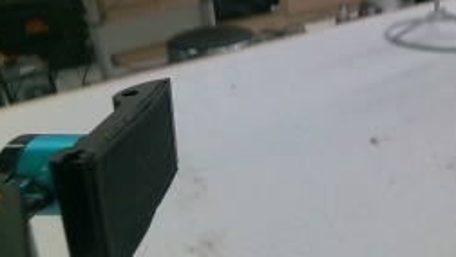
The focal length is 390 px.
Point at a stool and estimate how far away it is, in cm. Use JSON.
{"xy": [203, 42], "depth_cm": 131.0}
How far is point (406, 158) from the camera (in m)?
0.239
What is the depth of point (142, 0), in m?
2.371
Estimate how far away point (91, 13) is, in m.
1.627
